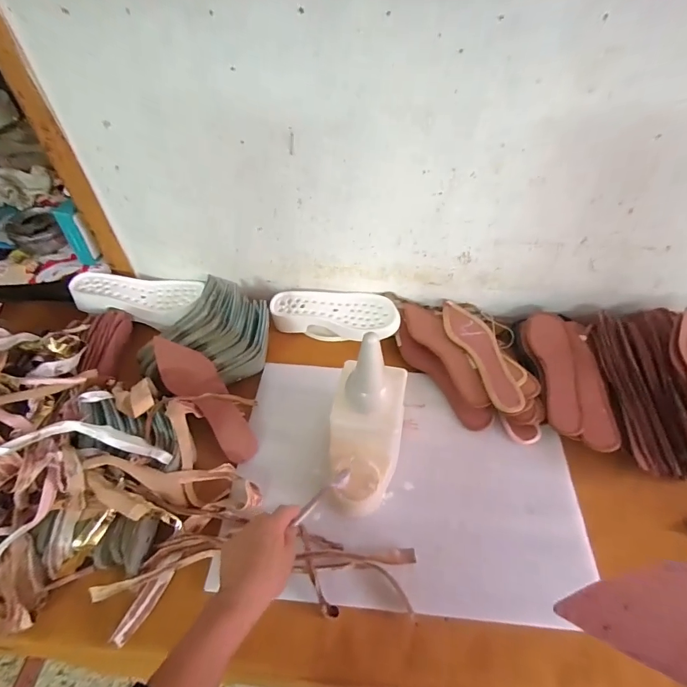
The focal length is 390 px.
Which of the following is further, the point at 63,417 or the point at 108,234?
the point at 108,234

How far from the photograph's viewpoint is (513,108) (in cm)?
53.8

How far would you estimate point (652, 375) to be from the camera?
634 millimetres

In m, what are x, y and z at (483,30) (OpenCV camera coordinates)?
(0.170, -0.380, 0.479)

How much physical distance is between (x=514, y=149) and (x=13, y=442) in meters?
0.777

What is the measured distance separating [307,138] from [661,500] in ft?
2.443

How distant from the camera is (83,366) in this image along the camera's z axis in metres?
0.652

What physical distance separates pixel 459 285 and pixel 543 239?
16.0cm

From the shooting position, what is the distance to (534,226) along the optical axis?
662mm

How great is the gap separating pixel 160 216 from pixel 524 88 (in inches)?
24.12

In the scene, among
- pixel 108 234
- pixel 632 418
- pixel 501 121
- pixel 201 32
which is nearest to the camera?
pixel 201 32

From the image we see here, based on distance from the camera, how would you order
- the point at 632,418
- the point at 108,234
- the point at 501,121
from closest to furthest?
the point at 501,121
the point at 632,418
the point at 108,234

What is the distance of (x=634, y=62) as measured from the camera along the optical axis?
48.5 centimetres

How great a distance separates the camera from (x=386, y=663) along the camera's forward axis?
46.8 cm

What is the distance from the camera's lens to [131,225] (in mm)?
736

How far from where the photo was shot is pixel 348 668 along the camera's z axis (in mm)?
468

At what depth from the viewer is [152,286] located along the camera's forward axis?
795 mm

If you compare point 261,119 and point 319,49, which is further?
point 261,119

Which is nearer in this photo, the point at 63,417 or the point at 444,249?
the point at 63,417

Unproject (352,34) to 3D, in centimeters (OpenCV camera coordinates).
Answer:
(1.1, -38.7, 49.3)

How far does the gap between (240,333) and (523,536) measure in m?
0.530

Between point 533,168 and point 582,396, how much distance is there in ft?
1.203

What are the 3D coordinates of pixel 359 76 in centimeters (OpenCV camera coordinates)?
(2.2, -35.6, 52.6)
